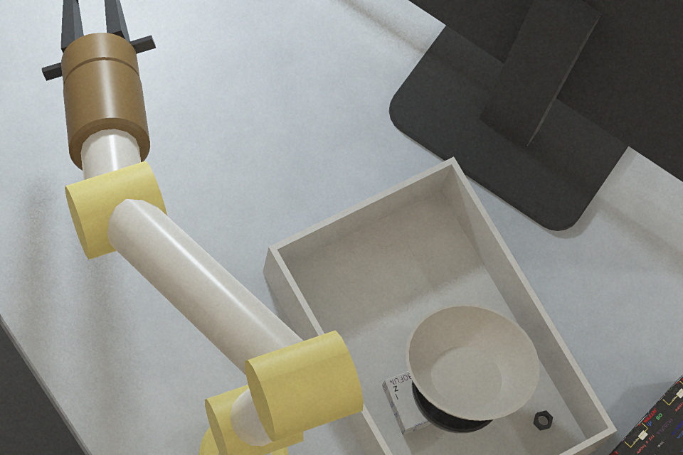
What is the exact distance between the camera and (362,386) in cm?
187.2

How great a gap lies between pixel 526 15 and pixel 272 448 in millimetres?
460

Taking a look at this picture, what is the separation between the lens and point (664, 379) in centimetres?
191.1

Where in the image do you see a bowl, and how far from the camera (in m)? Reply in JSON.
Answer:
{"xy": [472, 362], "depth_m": 1.838}

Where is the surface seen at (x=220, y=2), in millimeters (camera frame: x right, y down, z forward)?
(-121, -226, 1991)

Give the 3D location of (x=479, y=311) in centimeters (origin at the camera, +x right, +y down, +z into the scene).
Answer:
(12.8, 7.8, 184.2)

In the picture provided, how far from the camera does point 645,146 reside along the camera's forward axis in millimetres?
1869

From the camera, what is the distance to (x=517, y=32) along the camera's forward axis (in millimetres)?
1838

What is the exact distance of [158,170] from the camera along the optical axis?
1.92 meters

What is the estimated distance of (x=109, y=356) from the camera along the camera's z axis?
1.86 meters

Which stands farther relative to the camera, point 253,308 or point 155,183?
point 155,183

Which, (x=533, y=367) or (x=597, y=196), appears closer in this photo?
(x=533, y=367)

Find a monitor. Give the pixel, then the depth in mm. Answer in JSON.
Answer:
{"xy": [546, 60], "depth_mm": 1790}

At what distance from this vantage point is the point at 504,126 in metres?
1.95

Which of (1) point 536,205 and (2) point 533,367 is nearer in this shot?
(2) point 533,367

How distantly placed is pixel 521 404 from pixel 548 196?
254 mm

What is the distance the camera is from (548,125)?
1.98 meters

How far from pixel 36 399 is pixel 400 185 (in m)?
0.97

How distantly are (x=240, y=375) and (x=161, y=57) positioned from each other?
334mm
